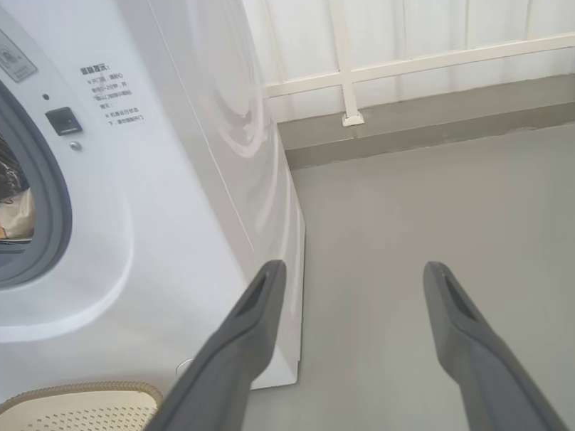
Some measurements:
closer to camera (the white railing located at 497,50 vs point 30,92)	Point 30,92.
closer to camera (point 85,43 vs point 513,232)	Point 85,43.
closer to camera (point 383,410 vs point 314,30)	Point 383,410.
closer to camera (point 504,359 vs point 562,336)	Point 504,359.
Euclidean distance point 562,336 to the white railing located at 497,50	37.1 inches.
